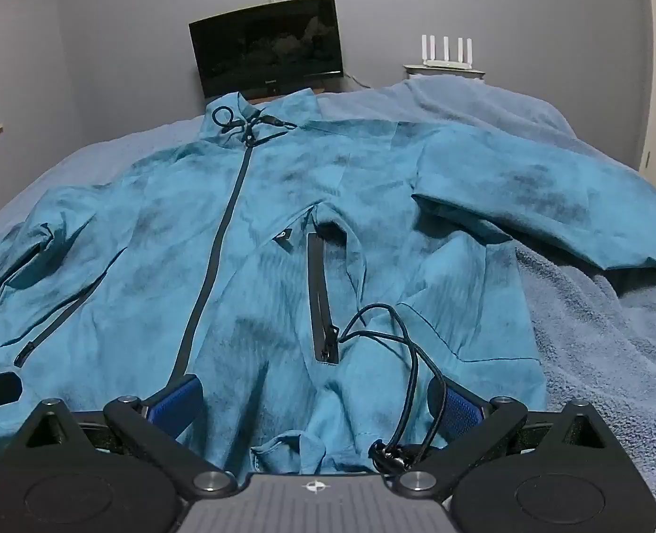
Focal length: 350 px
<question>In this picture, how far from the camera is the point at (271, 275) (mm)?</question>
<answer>306 mm.</answer>
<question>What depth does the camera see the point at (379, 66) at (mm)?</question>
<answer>1586 mm.</answer>
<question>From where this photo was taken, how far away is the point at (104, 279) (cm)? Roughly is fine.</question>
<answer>41 cm.</answer>
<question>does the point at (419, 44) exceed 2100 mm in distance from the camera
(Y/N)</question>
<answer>N.</answer>
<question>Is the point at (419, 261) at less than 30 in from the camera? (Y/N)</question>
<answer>Y.</answer>
